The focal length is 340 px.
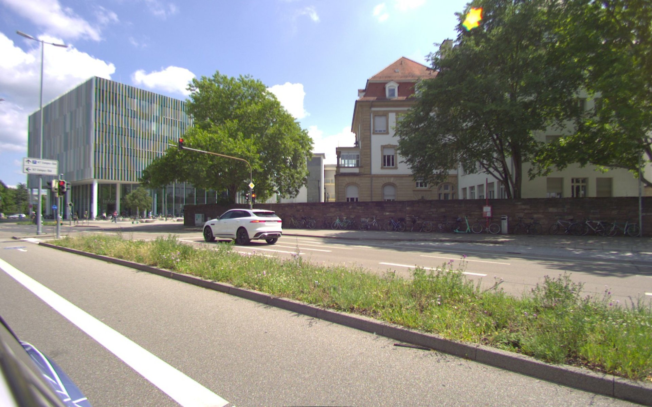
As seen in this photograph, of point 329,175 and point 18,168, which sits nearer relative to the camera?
point 18,168

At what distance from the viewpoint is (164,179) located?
32141mm

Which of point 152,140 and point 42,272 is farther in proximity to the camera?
point 152,140

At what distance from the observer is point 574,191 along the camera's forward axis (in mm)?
28382

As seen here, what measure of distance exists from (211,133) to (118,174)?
48629mm

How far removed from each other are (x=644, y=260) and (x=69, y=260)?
19.6 meters

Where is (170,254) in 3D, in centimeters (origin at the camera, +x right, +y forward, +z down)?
(-363, 821, 124)

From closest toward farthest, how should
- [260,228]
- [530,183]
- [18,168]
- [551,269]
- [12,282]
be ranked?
[12,282], [551,269], [260,228], [18,168], [530,183]

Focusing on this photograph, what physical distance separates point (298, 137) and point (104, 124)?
5323 centimetres

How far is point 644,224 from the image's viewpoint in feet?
60.8

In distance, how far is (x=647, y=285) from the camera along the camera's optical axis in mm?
7127

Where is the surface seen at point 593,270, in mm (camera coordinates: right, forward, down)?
(7664, 9529, 1851)

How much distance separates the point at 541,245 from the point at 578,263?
18.9ft

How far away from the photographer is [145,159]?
7485 cm

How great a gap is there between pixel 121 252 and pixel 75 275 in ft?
7.92

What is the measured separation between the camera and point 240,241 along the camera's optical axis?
15.4 metres

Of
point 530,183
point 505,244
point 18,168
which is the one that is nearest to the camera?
point 505,244

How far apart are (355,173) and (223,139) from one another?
18.7m

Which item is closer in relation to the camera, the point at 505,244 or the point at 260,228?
the point at 260,228

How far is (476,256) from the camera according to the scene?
12.7 meters

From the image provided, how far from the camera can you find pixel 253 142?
31232 mm

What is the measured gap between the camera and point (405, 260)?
36.0 feet

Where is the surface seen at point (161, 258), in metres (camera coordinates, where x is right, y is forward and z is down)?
(-3.76, 7.97, 1.28)
